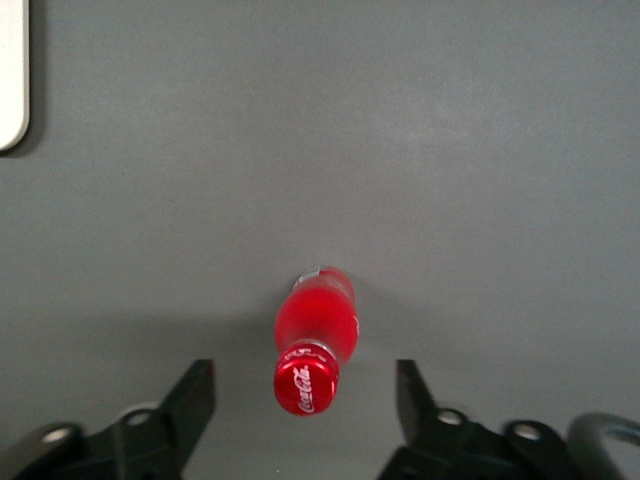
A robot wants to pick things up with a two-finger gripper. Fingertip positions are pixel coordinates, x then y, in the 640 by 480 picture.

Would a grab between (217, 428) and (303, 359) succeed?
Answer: No

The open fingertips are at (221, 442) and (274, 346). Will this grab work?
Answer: No

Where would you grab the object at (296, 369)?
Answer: [[260, 353], [358, 367]]

